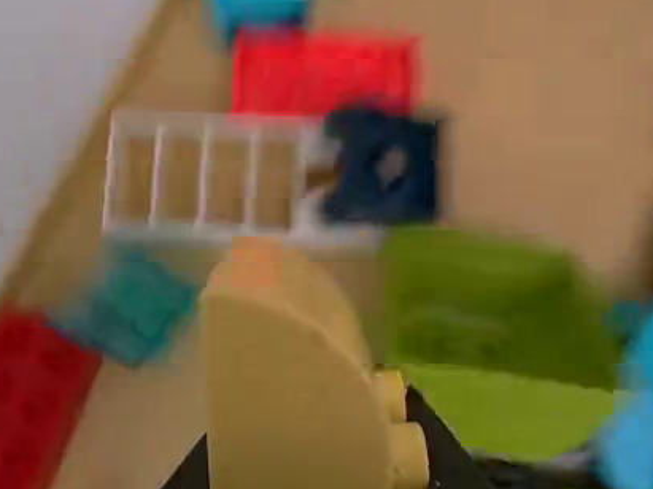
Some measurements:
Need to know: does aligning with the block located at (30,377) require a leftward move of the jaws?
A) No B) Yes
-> B
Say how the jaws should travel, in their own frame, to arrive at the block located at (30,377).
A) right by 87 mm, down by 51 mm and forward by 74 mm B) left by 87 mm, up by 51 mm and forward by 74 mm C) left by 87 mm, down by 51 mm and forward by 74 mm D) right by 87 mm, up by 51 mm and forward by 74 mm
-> C
